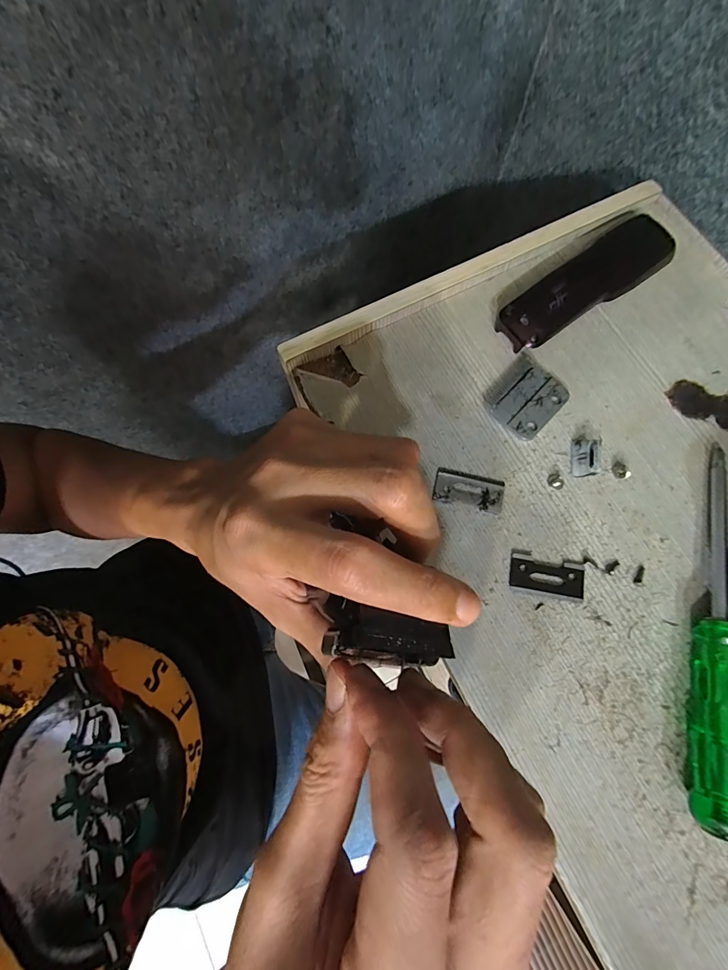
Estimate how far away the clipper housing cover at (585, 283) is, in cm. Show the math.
Opposite edges: (507, 338), (665, 229)
True size ≈ 12.7 cm
Size in the image = √((665 − 507)² + (338 − 229)²) = 192 px
Focal length ≈ 400 px
Distance = focal length × true size ÷ size in the image = 400 × 12.7 ÷ 192 = 26.5 cm
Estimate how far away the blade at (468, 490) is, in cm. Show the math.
Opposite edges: (433, 483), (503, 498)
True size ≈ 4.2 cm
Size in the image = √((503 − 433)² + (498 − 483)²) = 72 px
Distance = focal length × true size ÷ size in the image = 400 × 4.2 ÷ 72 = 23.3 cm
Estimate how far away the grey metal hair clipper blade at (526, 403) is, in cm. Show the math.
Opposite edges: (550, 373), (500, 425)
True size ≈ 4.5 cm
Size in the image = √((550 − 500)² + (425 − 373)²) = 72 px
Distance = focal length × true size ÷ size in the image = 400 × 4.5 ÷ 72 = 25.0 cm
